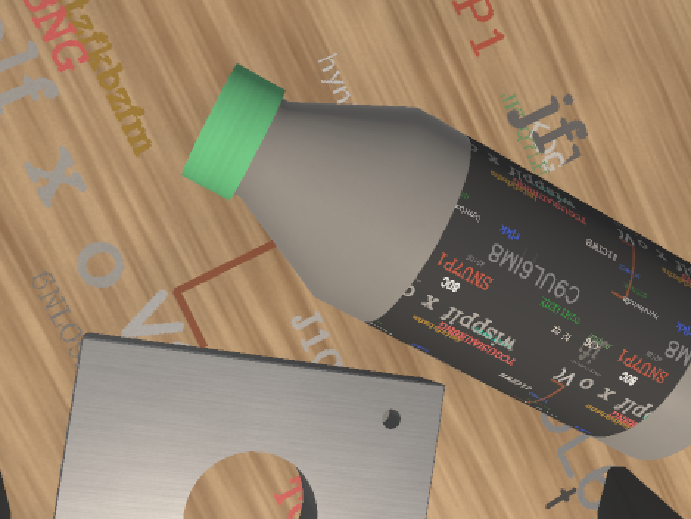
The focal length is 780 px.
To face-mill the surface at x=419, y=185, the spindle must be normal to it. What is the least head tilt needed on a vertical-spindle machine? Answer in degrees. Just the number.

8

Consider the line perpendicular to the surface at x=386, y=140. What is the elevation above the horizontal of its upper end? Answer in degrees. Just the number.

54

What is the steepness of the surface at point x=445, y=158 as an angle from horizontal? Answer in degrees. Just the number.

29

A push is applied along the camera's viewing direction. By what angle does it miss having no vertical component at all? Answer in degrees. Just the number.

76

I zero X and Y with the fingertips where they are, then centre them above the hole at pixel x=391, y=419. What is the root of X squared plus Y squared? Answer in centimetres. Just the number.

4

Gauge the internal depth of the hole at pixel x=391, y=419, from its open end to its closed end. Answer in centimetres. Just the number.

1

